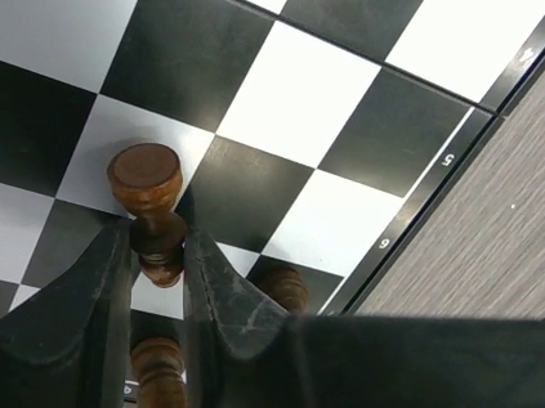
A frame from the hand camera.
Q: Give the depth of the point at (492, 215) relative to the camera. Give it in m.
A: 0.214 meters from the camera.
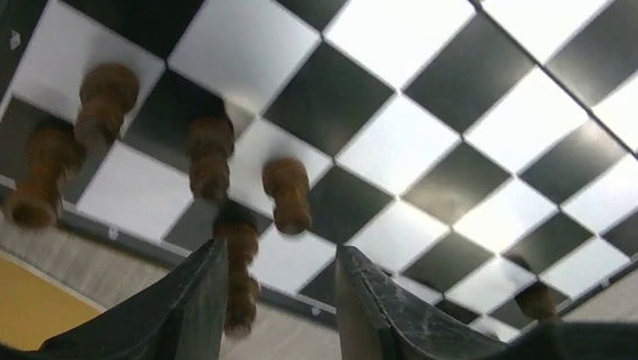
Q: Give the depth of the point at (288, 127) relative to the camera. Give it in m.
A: 0.158 meters from the camera.
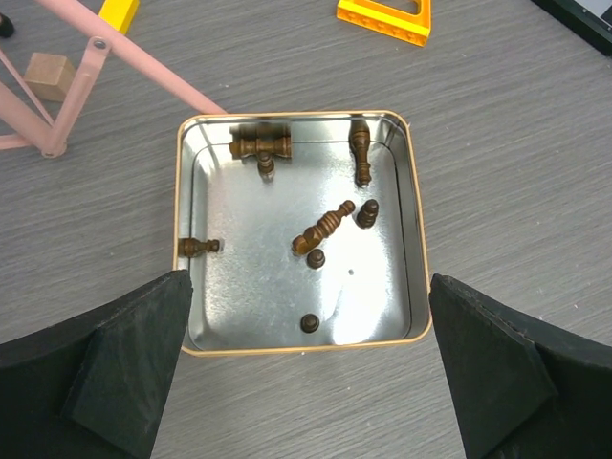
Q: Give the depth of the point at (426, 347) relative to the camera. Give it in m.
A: 0.337 meters from the camera.
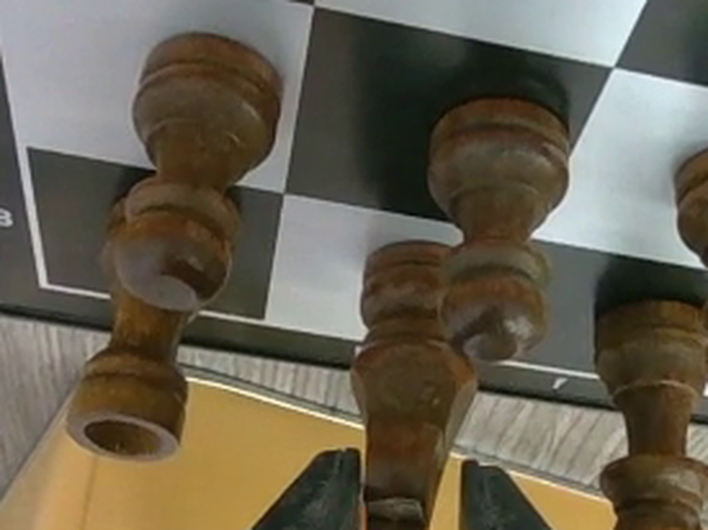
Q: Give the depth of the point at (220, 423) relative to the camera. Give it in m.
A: 0.214 meters from the camera.
